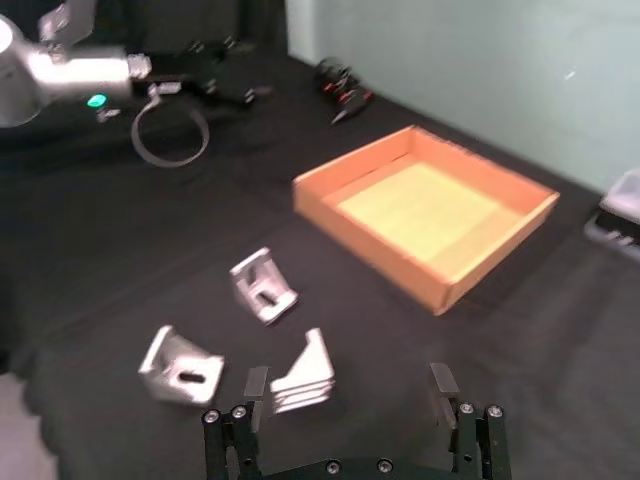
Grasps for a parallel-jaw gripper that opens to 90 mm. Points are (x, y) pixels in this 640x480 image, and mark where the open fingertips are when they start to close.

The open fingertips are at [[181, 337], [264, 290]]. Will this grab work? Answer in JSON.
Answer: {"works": false, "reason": "slips"}

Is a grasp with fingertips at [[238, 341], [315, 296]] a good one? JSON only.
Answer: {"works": false, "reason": "slips"}

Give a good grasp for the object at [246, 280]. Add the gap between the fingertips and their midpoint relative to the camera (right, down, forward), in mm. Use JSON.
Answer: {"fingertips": [[232, 322], [280, 256]], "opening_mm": 83, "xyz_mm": [-53, 40, 343]}

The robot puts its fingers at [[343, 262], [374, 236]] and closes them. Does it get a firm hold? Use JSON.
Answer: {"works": true}

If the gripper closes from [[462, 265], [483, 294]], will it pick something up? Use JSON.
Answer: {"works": true}

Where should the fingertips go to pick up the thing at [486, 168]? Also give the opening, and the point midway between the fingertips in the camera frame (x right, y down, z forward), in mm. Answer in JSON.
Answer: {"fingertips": [[478, 239], [521, 272]], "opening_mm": 52, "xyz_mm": [178, 14, 387]}

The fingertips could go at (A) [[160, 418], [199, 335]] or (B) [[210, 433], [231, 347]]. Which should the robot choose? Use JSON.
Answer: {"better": "A", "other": "slips"}

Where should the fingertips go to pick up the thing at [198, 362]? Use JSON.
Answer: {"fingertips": [[170, 410], [189, 340]]}

